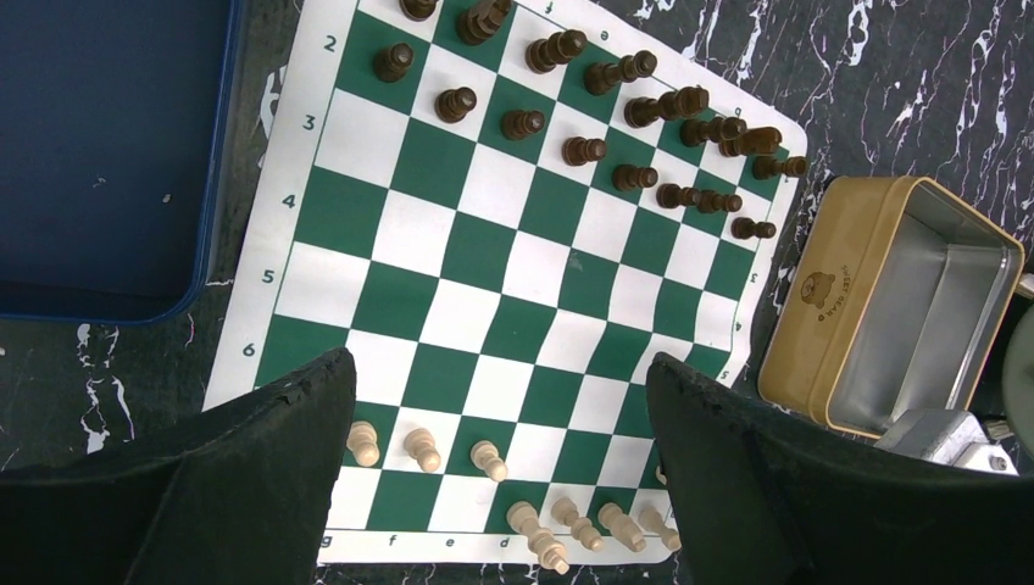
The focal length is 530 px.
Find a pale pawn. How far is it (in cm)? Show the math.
Pixel: (587, 535)
Edges: (555, 502), (601, 548)
Apparent size = √((601 − 555)² + (548 − 502)²) = 65 px
Physical size ≈ 4.2 cm
Distance = focal length × physical size ÷ apparent size = 530 × 4.2 ÷ 65 = 34.2 cm
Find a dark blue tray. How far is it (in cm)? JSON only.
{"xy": [116, 67], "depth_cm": 20.8}
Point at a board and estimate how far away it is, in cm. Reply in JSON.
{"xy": [504, 279], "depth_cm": 29.6}
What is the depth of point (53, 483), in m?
0.050
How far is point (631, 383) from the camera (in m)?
0.349
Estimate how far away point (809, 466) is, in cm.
6.9
